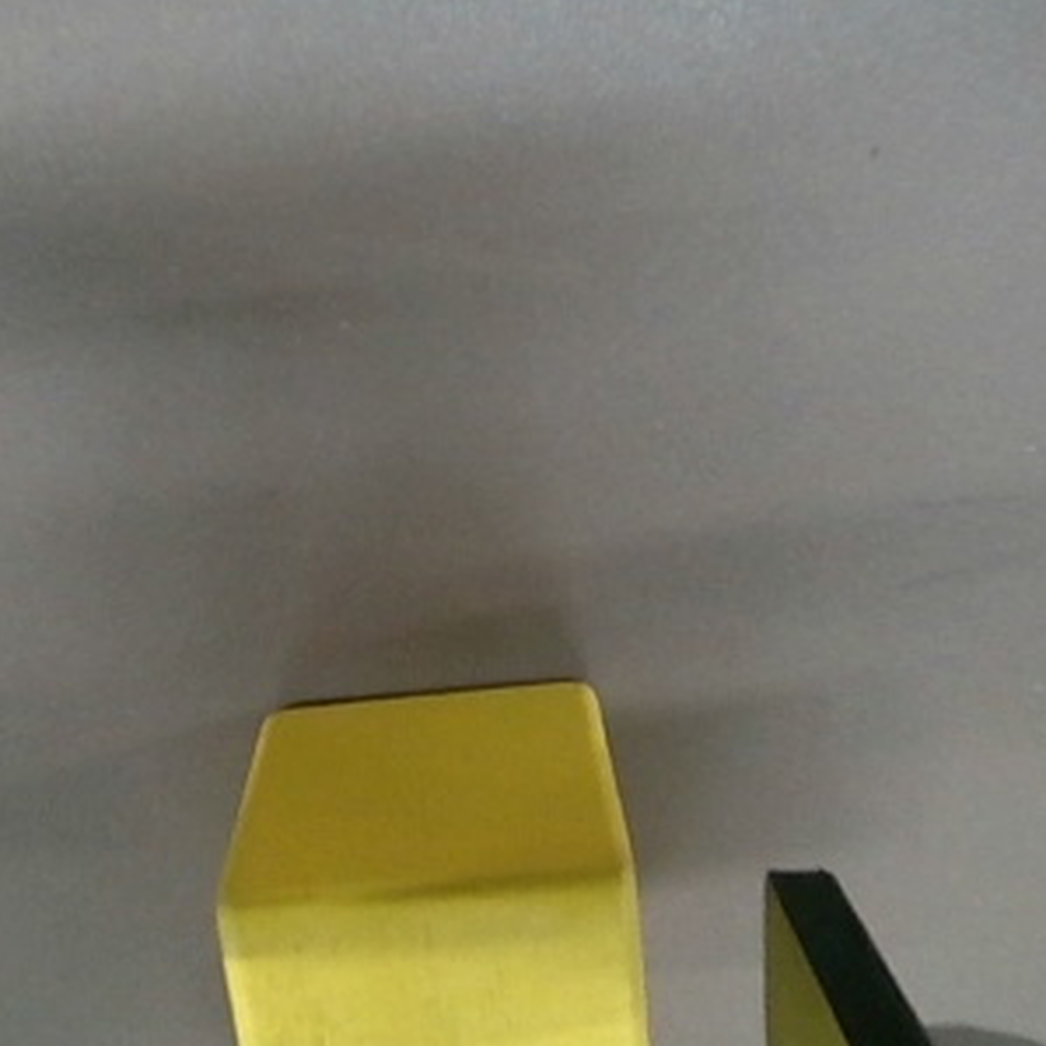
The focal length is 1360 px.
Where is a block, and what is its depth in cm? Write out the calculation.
Location: (442, 1002)
Opposite edges: (226, 979), (641, 940)
Span in pixels = √((641 - 226)² + (979 - 940)²) = 417 px
Actual span ≈ 5.0 cm
Depth = focal length · actual span / span in pixels = 1360 · 5.0 / 417 = 16.3 cm
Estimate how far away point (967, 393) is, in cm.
18.9
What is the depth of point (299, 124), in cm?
18.0
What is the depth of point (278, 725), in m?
0.198
